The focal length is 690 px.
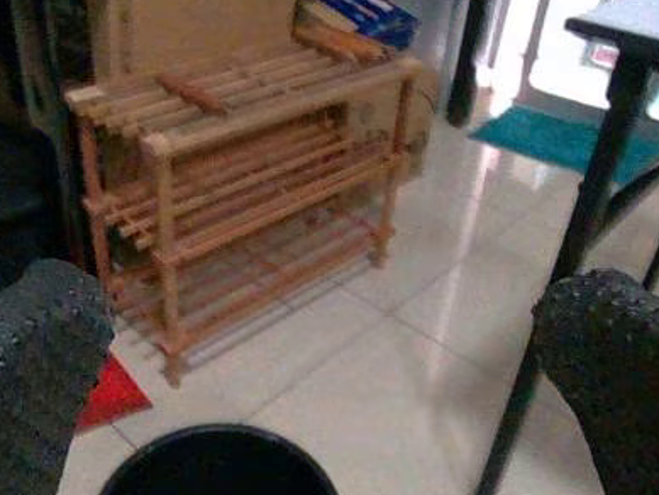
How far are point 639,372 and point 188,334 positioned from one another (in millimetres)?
1110

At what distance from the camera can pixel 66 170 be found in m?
1.05

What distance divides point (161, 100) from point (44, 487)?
96.4 centimetres

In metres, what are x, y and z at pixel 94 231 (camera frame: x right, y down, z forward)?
(-0.382, -0.026, 1.090)

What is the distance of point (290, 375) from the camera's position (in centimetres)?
116.8

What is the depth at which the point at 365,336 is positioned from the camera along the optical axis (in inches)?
49.58

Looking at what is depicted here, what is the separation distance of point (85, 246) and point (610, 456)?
1.13 m

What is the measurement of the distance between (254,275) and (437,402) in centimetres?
42.0

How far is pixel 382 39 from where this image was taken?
4.668 ft

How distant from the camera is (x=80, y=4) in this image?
96.3cm

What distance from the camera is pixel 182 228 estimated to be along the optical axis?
109.7cm

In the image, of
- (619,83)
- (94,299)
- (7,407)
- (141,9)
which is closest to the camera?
(7,407)

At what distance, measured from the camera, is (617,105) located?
2.173 feet

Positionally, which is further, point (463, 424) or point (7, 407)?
point (463, 424)

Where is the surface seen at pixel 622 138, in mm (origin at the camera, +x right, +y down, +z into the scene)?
(281, -106, 676)

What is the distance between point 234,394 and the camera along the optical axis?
44.38 inches

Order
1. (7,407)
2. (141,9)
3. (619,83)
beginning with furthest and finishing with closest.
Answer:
1. (141,9)
2. (619,83)
3. (7,407)

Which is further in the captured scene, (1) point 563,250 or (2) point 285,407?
(2) point 285,407

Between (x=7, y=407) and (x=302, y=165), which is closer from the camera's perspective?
(x=7, y=407)

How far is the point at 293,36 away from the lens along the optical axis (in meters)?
1.25

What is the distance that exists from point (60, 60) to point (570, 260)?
744 mm

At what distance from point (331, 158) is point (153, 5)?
0.44 meters

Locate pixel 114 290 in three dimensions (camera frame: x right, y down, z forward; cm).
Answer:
(-37.3, 7.4, 116.8)
